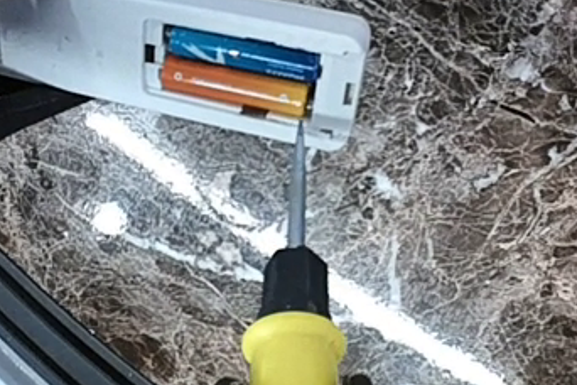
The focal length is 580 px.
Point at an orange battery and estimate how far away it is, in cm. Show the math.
Pixel: (211, 81)
Edges: (160, 71), (306, 101)
Apparent size = sqrt((306 - 160)**2 + (101 - 71)**2) = 149 px
Actual size ~ 4.3 cm
Depth = focal length * actual size / apparent size = 580 * 4.3 / 149 = 16.7 cm
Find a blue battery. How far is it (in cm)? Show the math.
Pixel: (242, 54)
Edges: (168, 38), (320, 70)
Apparent size = sqrt((320 - 168)**2 + (70 - 38)**2) = 155 px
Actual size ~ 4.3 cm
Depth = focal length * actual size / apparent size = 580 * 4.3 / 155 = 16.1 cm
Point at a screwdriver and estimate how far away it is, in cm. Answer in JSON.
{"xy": [294, 347], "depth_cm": 8.9}
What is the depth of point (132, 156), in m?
0.30
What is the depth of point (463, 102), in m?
0.25
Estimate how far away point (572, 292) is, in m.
0.23
